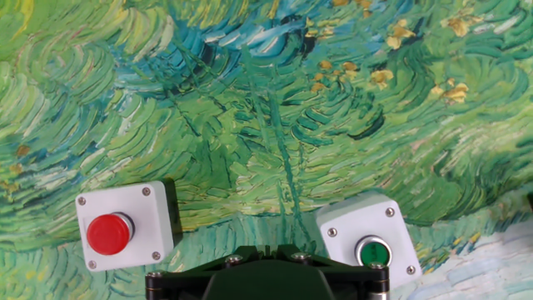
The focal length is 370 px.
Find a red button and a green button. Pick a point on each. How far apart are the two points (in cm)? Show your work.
Red button: at (110, 232), depth ≈ 32.0 cm
Green button: at (375, 252), depth ≈ 31.9 cm
Offset across the image ≈ 22.5 cm
Depth offset = 32.0 − 31.9 = 0.1 cm
Straight-line distance = √(offset across the image² + depth offset²) = √(22.5² + 0.1²) = 22.5 cm
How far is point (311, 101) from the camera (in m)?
0.397
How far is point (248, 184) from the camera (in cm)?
40.4
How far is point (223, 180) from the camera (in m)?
0.406
